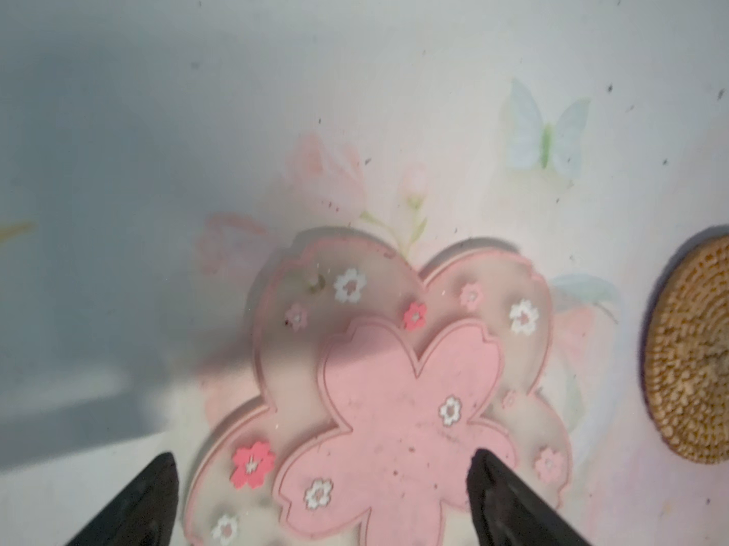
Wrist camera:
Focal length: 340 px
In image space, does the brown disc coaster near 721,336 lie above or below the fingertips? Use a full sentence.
The brown disc coaster near 721,336 appears above the fingertips in the photo.

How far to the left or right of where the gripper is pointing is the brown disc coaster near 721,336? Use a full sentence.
To line the gripper up with the brown disc coaster near 721,336, it needs to move 20.0 cm to the right.

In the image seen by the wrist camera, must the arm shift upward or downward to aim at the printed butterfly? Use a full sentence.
In the gripper's camera frame, the direction toward the printed butterfly is up.

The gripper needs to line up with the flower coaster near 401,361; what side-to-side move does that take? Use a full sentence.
The left-right offset of the flower coaster near 401,361 with respect to the end effector is 2.8 cm to the right.

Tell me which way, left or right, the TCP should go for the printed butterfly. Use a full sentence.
The printed butterfly is positioned to the gripper's right.

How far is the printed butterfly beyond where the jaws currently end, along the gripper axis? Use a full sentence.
The approach-axis offset between the TCP and the printed butterfly is 7.9 cm.

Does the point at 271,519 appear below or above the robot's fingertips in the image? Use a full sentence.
The point at 271,519 appears below the robot's fingertips in the image.

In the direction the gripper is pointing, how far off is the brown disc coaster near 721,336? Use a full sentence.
The forward distance from the fingertips along the gripper's axis to the brown disc coaster near 721,336 is 7.5 cm.

